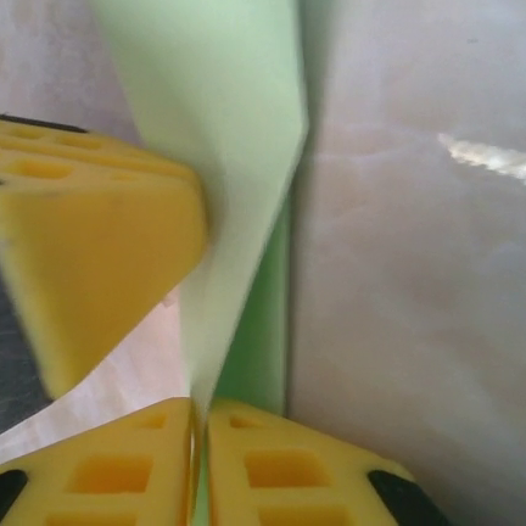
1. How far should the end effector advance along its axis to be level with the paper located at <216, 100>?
25 mm
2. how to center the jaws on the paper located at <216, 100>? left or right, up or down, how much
right by 3 mm and up by 56 mm
